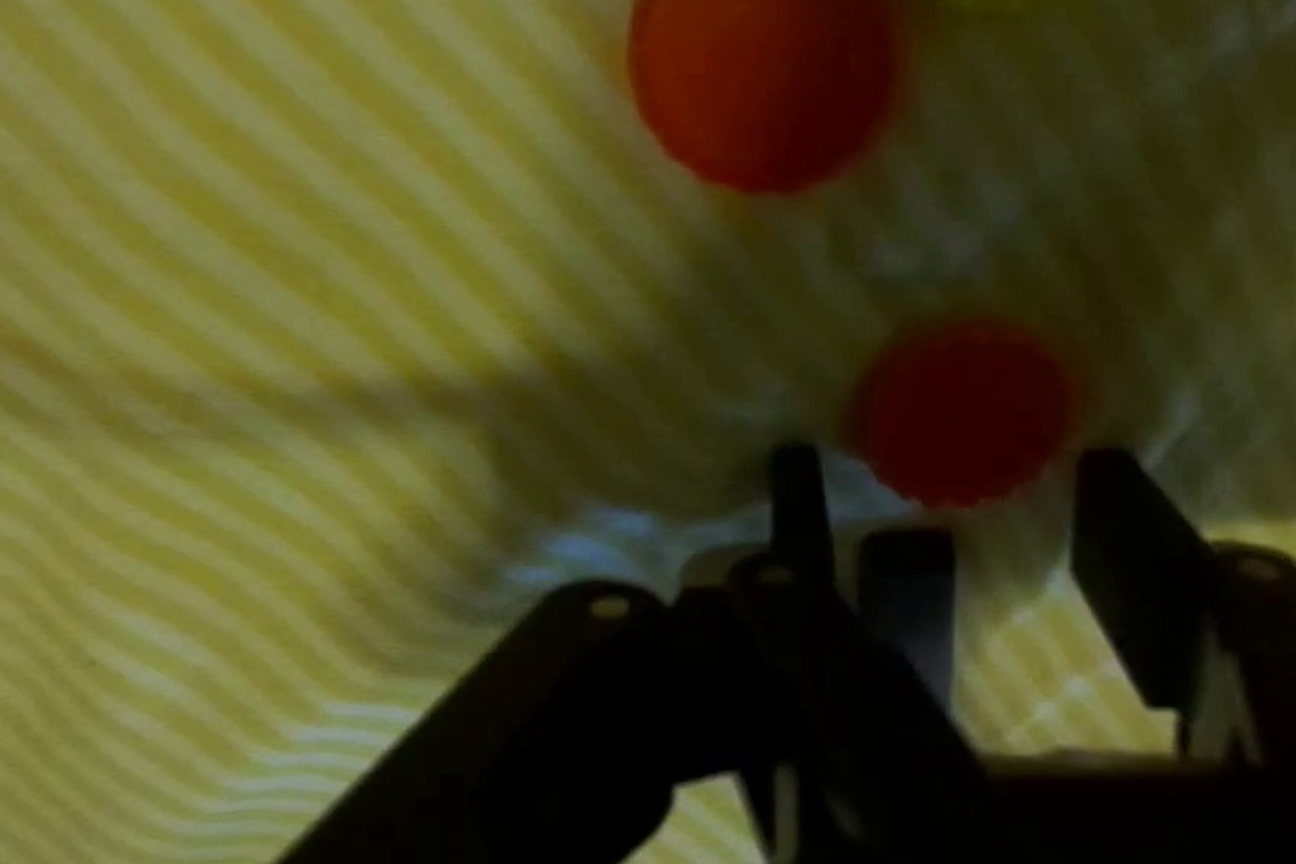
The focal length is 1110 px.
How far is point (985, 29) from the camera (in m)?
0.130
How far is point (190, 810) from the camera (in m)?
0.194
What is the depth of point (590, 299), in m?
0.147
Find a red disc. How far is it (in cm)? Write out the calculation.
Pixel: (762, 18)
Endpoints: (629, 49), (898, 49)
Size in the image = 898 - 629 = 269 px
Real size ≈ 3.1 cm
Depth = focal length · real size / size in the image = 1110 · 3.1 / 269 = 12.8 cm
